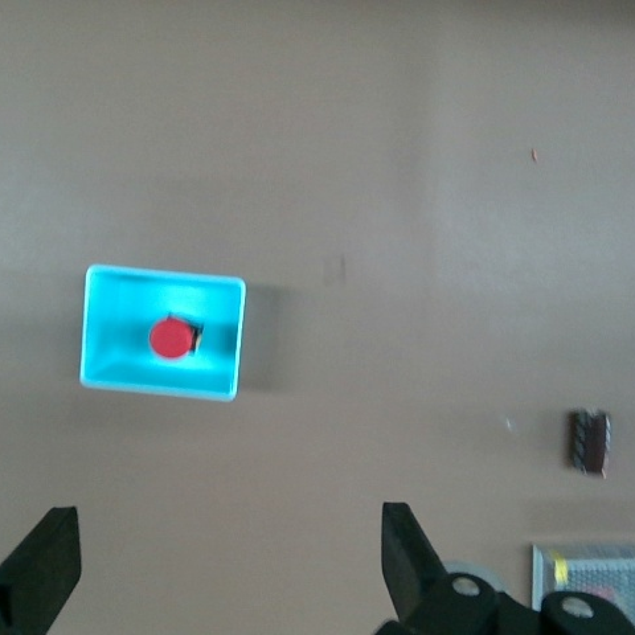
> How far do the fingertips need to slide left or right to match up with the cyan box at [109, 365]?
A. 14.6cm right
B. 14.6cm left
B.
> How much must you move, and which ways, to put your fingers on the red button at [173, 339]?
A. 7.1cm right, then 2.3cm down, then 28.8cm forward
B. 7.1cm right, then 2.3cm up, then 28.8cm forward
C. 7.1cm left, then 2.3cm up, then 28.8cm forward
D. 7.1cm left, then 2.3cm down, then 28.8cm forward
C.
